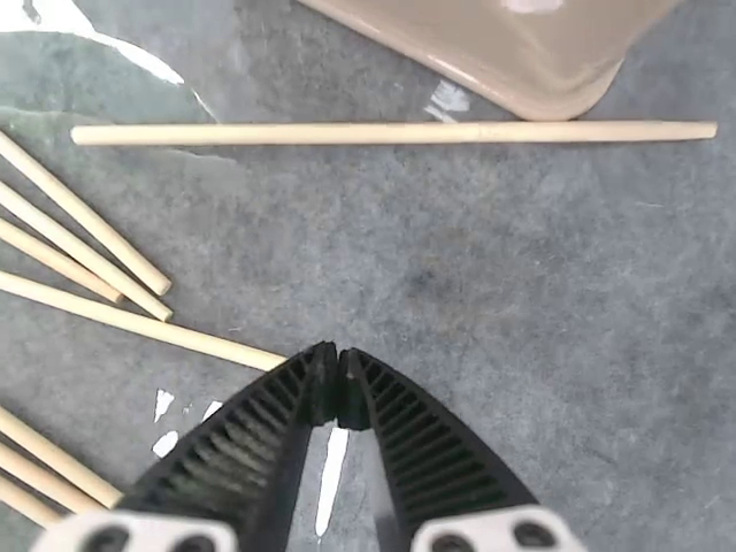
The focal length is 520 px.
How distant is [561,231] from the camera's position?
6.19 inches

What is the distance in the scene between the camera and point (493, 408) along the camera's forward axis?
160 mm

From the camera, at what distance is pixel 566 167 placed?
15.7 centimetres

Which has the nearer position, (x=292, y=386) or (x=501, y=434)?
(x=292, y=386)

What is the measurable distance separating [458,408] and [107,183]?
13.3 cm

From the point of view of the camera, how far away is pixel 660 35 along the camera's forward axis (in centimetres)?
15.3

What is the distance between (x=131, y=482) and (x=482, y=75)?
170 millimetres

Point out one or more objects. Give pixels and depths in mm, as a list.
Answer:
- single chopstick (392,135): 161 mm

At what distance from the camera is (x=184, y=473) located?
0.085m

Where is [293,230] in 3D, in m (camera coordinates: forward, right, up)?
(0.165, -0.022, 0.012)

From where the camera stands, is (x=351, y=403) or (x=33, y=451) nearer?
(x=351, y=403)

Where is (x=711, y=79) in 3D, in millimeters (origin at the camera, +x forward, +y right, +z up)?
(152, 102, 55)

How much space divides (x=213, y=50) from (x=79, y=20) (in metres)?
0.047

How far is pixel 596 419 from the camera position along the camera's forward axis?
157 mm

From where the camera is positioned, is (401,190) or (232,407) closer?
(232,407)

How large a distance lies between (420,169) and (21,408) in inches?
6.03

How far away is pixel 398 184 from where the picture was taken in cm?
16.2

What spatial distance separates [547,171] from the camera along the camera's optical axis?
0.157 metres
